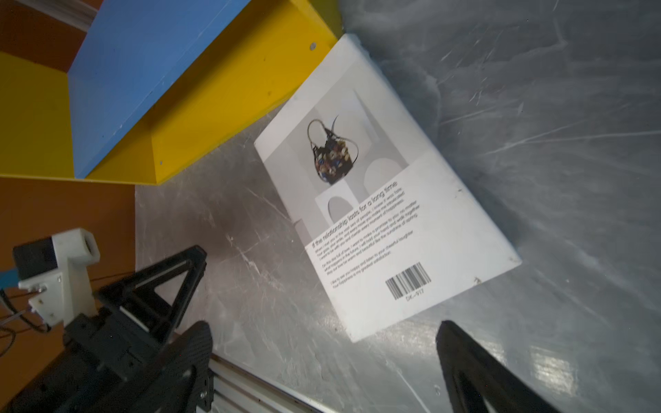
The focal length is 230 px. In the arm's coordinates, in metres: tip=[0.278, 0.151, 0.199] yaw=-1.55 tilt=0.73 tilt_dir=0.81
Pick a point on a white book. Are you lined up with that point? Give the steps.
White book: pixel (402, 240)
Spot straight below the gripper: (403, 260)
Gap right in the picture ≈ -0.001 m
Gap up in the picture ≈ 0.018 m
Picture right, in the arm's axes = (cos(yaw), sin(yaw)) = (cos(-1.55), sin(-1.55)) = (0.021, -1.000)
Picture up, in the arm's axes = (-sin(yaw), cos(yaw)) = (1.000, 0.021)
Move = gap right · picture right + gap up · picture up = -0.001 · (0.021, -1.000) + 0.018 · (1.000, 0.021) = (0.018, 0.001) m
Target = tip + move = (0.278, 0.151) + (0.018, 0.001) = (0.296, 0.152) m
Distance to move = √(0.018² + 0.001²) = 0.018 m
Lined up (within 0.02 m)? 0.018 < 0.02, so yes
